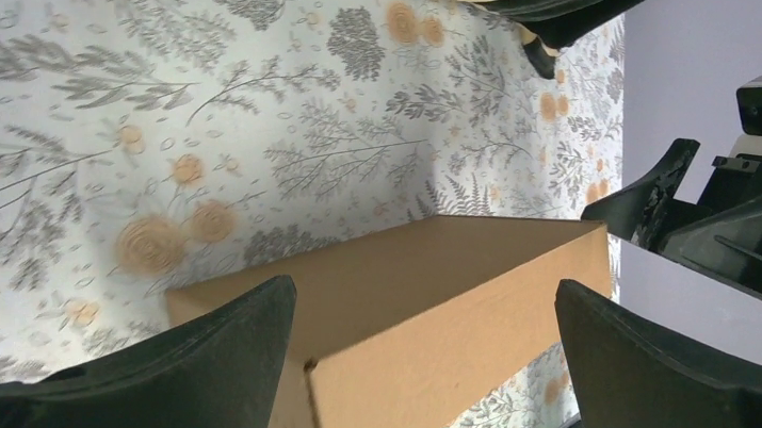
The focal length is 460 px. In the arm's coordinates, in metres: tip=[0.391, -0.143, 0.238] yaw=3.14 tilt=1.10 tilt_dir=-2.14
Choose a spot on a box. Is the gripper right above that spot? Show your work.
Box: pixel (423, 318)
Where the gripper would land: (185, 249)
Error right in the image ≈ 0.042 m
Error up in the image ≈ -0.025 m
Image right, in the arm's axes = (cos(yaw), sin(yaw)) = (cos(3.14), sin(3.14)) = (-1.000, 0.002)
Image up, in the arm's axes = (-sin(yaw), cos(yaw)) = (-0.002, -1.000)
Move = error right × image right + error up × image up = 0.042 × (-1.000, 0.002) + (-0.025) × (-0.002, -1.000) = (-0.042, 0.025) m
Target = tip + move = (0.391, -0.143) + (-0.042, 0.025) = (0.349, -0.118) m
Length of the move = √((-0.042)² + 0.025²) = 0.049 m
Lined up (within 0.02 m)? 0.049 ≥ 0.02, so no
